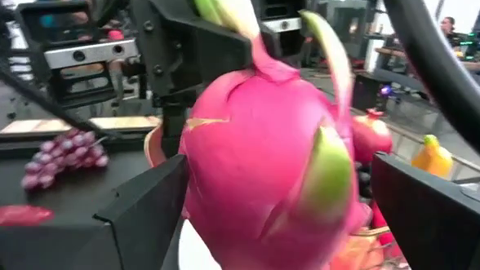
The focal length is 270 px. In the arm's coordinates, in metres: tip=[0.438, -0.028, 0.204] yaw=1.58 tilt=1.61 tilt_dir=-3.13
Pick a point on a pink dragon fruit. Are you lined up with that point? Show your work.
Pink dragon fruit: at (274, 210)
Where the gripper would land if lowered vertically: (285, 167)
Gap right in the picture: about -0.004 m
Gap up in the picture: about -0.018 m
Picture right, in the arm's axes = (cos(yaw), sin(yaw)) = (cos(1.58), sin(1.58)) = (-0.009, 1.000)
Picture up, in the arm's axes = (-sin(yaw), cos(yaw)) = (-1.000, -0.009)
Move = gap right * picture right + gap up * picture up = -0.004 * (-0.009, 1.000) + (-0.018) * (-1.000, -0.009) = (0.018, -0.004) m
Goal = tip + move = (0.438, -0.028) + (0.018, -0.004) = (0.456, -0.032) m
Length of the move = sqrt(0.018^2 + (-0.004)^2) = 0.018 m
Lined up (within 0.02 m)? 0.018 < 0.02, so yes
